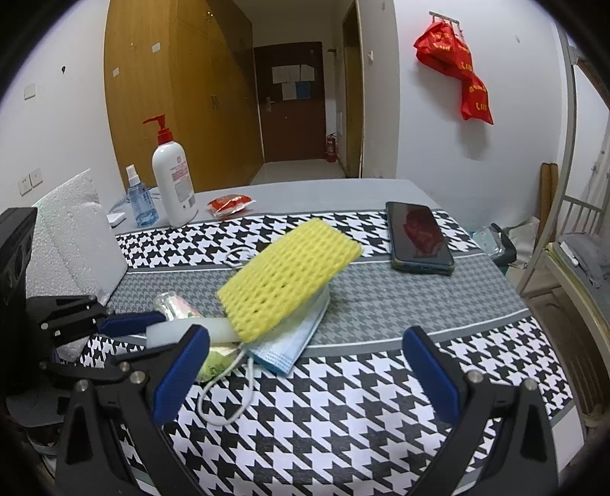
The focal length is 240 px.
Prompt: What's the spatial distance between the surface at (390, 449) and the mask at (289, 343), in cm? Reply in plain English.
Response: 10.6 cm or so.

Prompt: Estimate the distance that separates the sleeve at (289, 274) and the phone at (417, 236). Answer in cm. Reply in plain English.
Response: roughly 18.9 cm

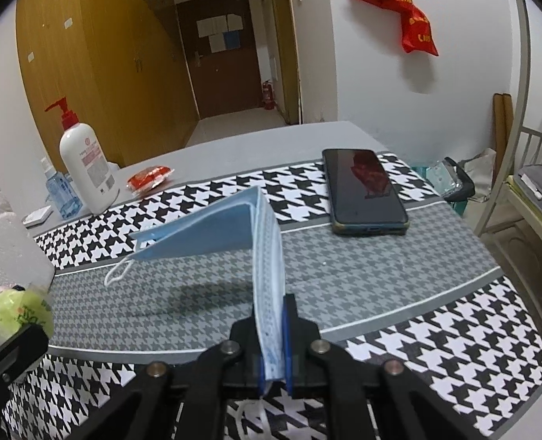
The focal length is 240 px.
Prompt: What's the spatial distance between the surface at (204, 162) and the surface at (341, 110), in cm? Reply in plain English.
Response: 102.1 cm or so.

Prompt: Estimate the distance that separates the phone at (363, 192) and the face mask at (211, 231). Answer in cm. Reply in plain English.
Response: roughly 17.5 cm

